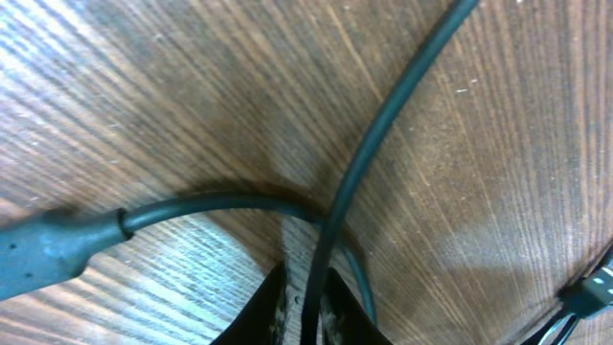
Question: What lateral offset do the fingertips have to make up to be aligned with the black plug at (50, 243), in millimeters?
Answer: Left 54 mm

